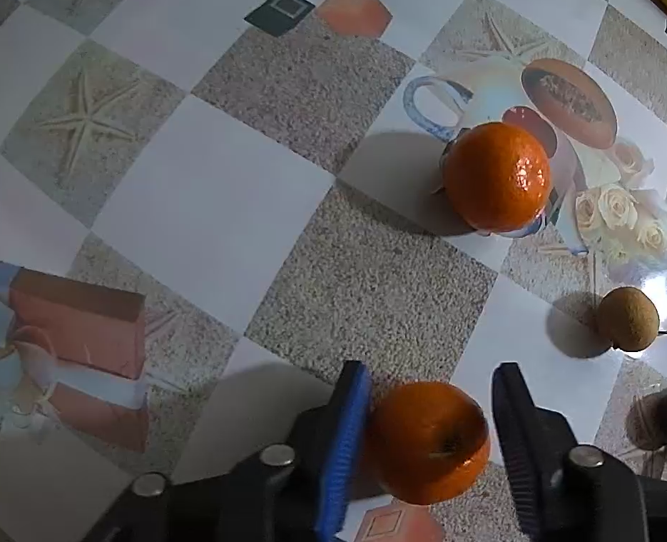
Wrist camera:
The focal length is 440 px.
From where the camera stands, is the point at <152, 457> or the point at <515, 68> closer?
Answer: The point at <152, 457>.
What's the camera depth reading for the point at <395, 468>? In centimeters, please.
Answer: 10.8 cm.
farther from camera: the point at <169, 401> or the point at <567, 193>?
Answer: The point at <567, 193>.
